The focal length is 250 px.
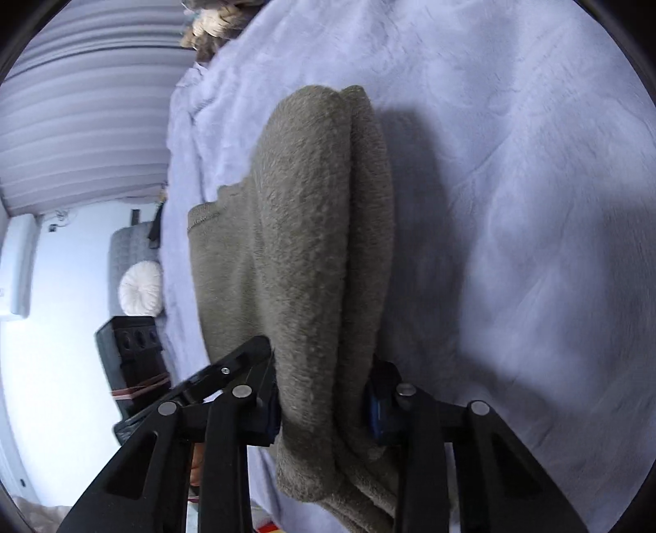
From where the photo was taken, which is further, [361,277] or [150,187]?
[150,187]

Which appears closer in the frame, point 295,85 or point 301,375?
point 301,375

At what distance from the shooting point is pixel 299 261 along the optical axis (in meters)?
0.068

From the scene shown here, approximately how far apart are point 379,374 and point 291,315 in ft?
0.137

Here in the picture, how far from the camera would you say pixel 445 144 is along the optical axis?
0.260 feet

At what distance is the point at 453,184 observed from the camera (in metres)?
0.082

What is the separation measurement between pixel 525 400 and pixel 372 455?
63 millimetres

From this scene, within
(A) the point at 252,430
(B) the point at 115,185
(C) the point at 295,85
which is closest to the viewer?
(A) the point at 252,430

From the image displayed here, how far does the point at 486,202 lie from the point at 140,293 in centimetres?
152.2

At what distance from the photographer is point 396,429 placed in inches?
2.51

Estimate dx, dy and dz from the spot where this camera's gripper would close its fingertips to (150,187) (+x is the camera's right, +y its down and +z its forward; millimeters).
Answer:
(-1406, -796, 1467)

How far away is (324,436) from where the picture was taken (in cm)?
7.5

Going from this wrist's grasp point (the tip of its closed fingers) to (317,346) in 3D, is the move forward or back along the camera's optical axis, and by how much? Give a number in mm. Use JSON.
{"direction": "back", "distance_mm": 58}

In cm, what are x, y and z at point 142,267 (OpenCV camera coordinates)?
(-105.8, -7.6, 120.0)

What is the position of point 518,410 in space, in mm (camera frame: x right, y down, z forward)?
(76, 50, 67)

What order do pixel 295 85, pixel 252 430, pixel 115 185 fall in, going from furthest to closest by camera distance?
pixel 115 185, pixel 295 85, pixel 252 430

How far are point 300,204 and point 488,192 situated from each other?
6.4cm

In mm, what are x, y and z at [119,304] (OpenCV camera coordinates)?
(-1254, 141, 1182)

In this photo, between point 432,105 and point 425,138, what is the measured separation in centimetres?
1.5

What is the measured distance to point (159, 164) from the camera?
142.5 cm

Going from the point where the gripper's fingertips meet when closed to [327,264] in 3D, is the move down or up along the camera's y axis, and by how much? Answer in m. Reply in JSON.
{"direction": "up", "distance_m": 0.041}

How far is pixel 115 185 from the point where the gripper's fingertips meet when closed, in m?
2.187

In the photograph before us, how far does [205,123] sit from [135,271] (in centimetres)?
125.9

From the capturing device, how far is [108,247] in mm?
1342

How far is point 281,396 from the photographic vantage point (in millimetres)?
77

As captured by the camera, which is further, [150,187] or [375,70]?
[150,187]

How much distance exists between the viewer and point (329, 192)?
6.4cm
